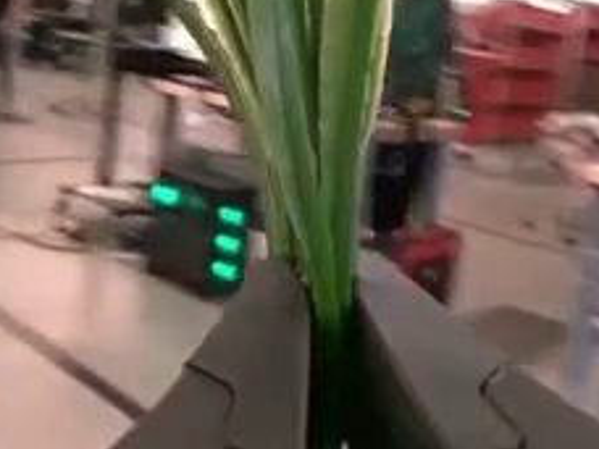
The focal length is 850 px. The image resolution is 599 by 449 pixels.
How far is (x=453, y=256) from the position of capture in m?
3.660

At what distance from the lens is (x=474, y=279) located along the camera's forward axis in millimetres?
4252

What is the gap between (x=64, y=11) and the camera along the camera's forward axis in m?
5.535

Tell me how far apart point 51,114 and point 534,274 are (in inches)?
129.66

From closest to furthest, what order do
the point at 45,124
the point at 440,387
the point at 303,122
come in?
the point at 440,387
the point at 303,122
the point at 45,124

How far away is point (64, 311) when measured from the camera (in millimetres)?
3273

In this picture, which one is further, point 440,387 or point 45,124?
point 45,124

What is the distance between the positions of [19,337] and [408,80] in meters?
1.907

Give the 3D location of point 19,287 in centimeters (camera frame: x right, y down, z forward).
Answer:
(-115.8, 25.7, 345.4)

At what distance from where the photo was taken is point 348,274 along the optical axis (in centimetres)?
9.7

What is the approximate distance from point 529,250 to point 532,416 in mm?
5035

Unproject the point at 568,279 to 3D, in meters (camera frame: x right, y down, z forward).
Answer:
(1.339, 0.265, 4.460)

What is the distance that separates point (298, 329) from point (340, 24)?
0.036m

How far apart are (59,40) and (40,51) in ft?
0.471

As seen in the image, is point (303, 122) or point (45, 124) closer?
point (303, 122)

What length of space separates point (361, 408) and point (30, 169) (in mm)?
5449

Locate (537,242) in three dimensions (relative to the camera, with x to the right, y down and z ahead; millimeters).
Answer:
(1359, 93, 5101)

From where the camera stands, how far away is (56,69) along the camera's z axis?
562.7cm

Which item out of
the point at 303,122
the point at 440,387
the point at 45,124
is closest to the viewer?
the point at 440,387

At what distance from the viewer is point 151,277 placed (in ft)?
12.412

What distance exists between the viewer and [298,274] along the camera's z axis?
9.9 centimetres

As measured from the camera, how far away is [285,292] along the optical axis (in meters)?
0.094
